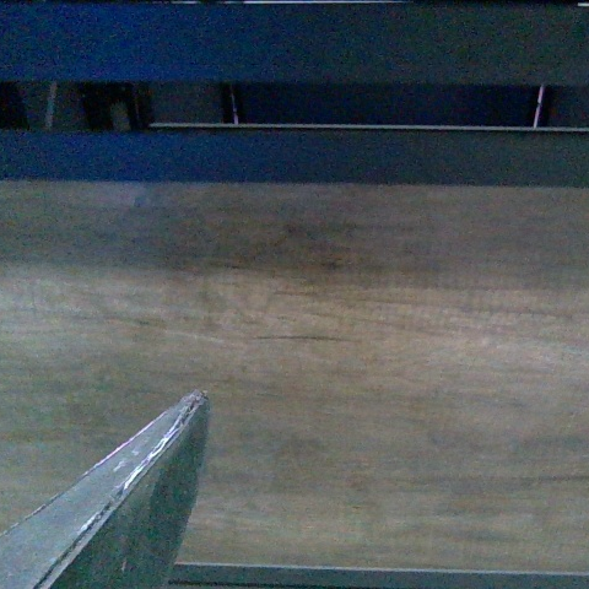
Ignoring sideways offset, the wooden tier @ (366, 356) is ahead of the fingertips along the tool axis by 18.4 cm.
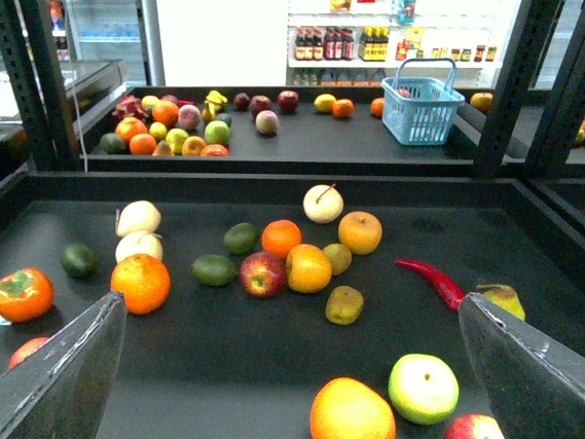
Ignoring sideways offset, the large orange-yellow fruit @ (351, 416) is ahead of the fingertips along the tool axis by 19.7 cm.
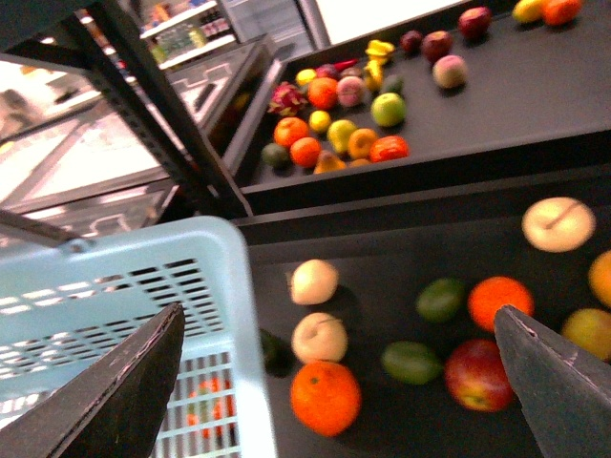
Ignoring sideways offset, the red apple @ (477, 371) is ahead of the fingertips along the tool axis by 23.4 cm.
